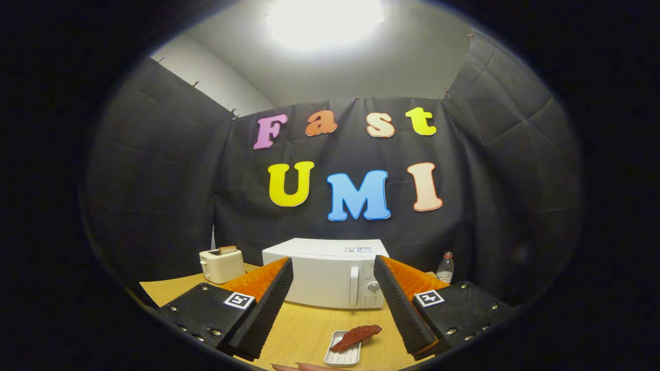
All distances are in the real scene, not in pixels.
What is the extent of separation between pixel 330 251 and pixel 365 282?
15.3 centimetres

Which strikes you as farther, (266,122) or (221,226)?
(266,122)

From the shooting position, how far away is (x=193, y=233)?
0.71m

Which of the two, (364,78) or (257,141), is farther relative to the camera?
(364,78)

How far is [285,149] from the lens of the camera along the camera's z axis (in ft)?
3.26

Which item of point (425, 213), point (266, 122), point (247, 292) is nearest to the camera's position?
point (247, 292)

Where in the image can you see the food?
(356,336)

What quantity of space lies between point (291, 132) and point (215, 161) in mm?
573

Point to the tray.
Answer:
(336, 356)

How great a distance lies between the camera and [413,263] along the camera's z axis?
643mm

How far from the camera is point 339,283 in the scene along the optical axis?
387 millimetres

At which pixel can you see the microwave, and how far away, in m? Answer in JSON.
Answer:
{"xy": [325, 273], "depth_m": 0.398}

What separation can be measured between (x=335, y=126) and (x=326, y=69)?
4.955 feet

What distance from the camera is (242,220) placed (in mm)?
885

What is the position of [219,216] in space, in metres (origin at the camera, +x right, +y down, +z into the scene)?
(-0.735, 0.178, 0.885)

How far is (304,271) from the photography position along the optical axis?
0.41m

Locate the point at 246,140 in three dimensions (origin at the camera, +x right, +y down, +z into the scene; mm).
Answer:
(-634, -426, 1037)

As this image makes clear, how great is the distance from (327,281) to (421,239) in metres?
0.49

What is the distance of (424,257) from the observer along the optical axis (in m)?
0.64

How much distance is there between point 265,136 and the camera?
3.392 ft
